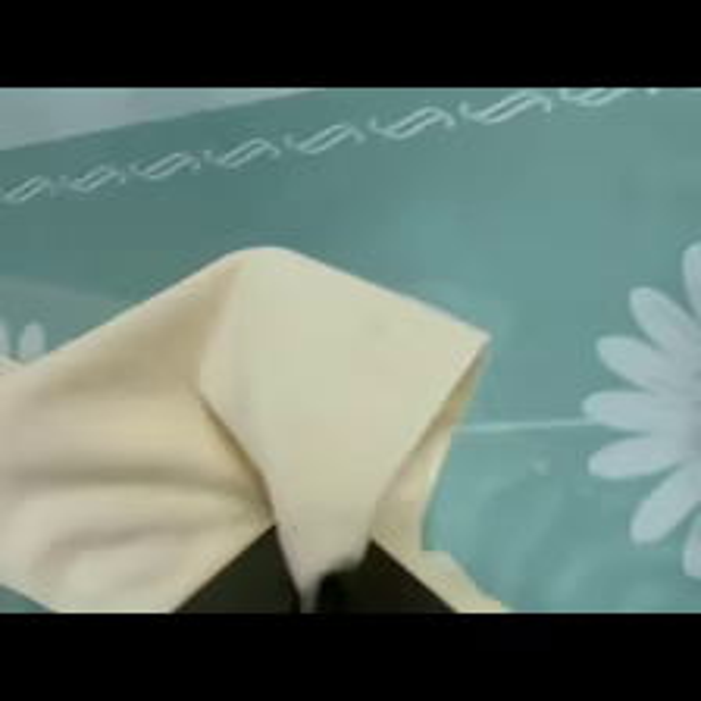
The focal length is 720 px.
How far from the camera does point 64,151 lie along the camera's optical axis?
0.328 metres

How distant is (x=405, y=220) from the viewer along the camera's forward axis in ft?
0.955

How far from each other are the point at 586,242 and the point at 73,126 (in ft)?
0.744

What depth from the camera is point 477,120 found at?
11.03 inches

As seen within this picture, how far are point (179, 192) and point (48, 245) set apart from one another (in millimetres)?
70

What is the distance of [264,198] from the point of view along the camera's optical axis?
0.306 m

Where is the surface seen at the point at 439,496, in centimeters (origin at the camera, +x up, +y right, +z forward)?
(-4.4, 5.6, 29.8)

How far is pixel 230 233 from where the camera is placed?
12.27 inches

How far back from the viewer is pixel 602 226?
0.884 ft

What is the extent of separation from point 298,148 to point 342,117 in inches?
0.86

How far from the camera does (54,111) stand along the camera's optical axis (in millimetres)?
326

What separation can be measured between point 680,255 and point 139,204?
222 mm

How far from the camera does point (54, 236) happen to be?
0.334 metres

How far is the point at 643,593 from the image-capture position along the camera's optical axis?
0.271 m

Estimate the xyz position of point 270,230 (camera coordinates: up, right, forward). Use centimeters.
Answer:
(6.8, -1.4, 30.7)

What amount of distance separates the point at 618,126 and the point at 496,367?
98 millimetres

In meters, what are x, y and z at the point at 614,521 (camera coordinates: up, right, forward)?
(-0.051, 0.120, 0.278)

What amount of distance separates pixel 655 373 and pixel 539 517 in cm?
7.1
